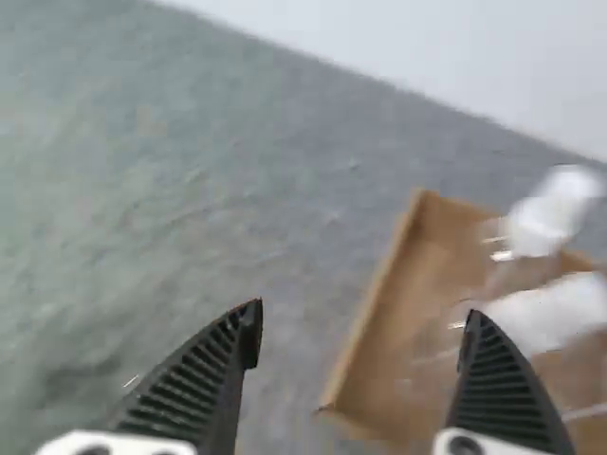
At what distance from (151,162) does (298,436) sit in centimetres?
26.8

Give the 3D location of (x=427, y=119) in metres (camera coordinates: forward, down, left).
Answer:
(0.473, -0.120, -0.127)

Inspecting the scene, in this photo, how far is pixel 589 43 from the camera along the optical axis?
0.411 m

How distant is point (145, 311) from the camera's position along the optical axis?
12.91 inches

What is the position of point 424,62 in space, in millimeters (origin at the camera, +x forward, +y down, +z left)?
(480, -186, -125)

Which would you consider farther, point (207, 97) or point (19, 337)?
point (207, 97)

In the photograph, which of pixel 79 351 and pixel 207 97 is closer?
pixel 79 351

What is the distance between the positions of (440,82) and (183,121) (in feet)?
0.941

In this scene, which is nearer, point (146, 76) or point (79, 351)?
point (79, 351)

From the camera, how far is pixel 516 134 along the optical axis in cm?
47.9

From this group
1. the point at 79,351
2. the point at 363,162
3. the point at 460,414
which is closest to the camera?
the point at 460,414

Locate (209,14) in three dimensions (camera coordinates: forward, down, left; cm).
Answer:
(52.5, -26.1, 12.6)

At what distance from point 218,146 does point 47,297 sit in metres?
0.194

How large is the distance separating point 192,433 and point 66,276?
0.311 metres

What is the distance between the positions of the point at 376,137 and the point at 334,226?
0.400 feet

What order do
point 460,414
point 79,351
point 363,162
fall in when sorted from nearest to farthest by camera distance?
point 460,414
point 79,351
point 363,162

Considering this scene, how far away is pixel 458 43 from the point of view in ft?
1.488

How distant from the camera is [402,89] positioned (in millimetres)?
497

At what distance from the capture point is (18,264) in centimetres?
33.9

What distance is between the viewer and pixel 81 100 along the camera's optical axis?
43.2 centimetres

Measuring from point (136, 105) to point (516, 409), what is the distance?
0.441 m

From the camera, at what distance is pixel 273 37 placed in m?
0.527

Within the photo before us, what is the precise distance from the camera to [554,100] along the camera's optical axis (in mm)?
456
